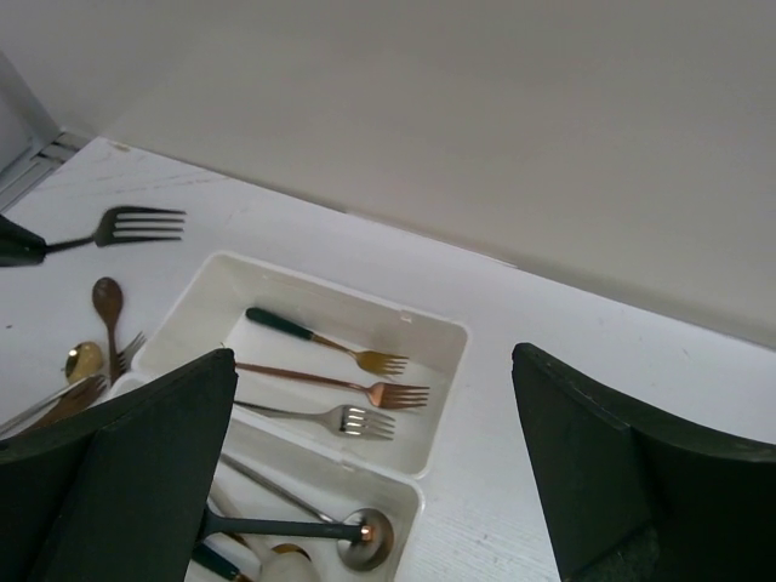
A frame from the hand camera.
[request] The silver fork at 346,421 sits on which side of the fingers, left or right?
[reply] left
[request] Report the depth value at the silver fork at 346,421.
[reply] 46.0 cm
